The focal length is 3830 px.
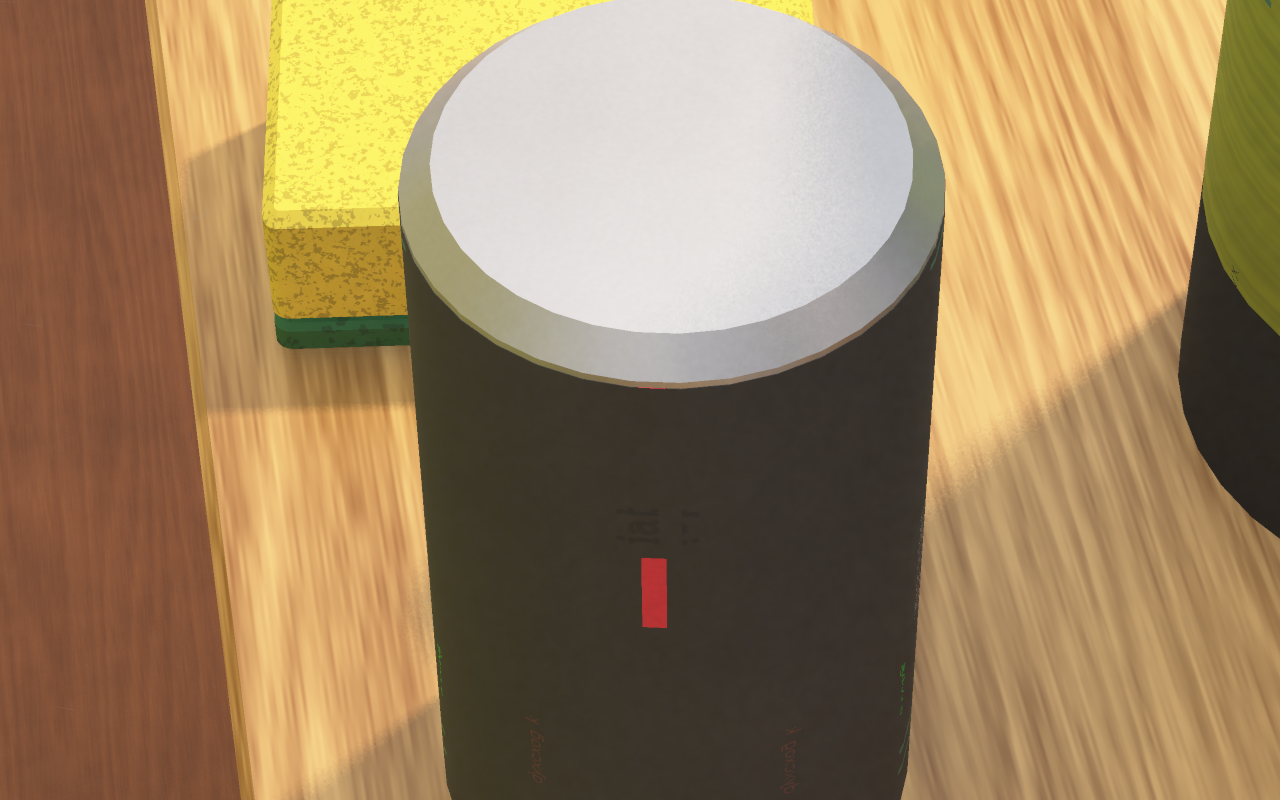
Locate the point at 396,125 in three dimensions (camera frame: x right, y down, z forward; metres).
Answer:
(-0.038, -0.043, 0.596)

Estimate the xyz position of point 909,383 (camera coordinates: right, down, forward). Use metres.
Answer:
(0.033, -0.002, 0.464)

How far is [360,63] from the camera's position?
605 millimetres

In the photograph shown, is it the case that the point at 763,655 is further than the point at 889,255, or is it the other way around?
the point at 763,655

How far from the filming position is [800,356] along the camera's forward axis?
44.2cm

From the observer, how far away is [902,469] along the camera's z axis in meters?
0.475

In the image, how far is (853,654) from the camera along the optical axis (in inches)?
19.36

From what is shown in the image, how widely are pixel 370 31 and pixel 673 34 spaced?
14.6cm

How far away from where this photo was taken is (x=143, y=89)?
1.770 metres

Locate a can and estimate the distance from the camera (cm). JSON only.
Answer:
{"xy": [673, 405], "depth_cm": 44.2}

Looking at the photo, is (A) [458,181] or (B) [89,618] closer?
(A) [458,181]

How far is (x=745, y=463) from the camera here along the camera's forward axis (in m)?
0.452

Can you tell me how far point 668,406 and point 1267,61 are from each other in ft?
0.411

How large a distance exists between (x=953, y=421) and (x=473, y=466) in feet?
0.473

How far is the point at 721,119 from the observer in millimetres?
463

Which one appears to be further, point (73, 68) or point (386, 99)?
point (73, 68)

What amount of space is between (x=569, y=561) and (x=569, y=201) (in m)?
0.045

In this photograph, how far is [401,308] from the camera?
598 millimetres
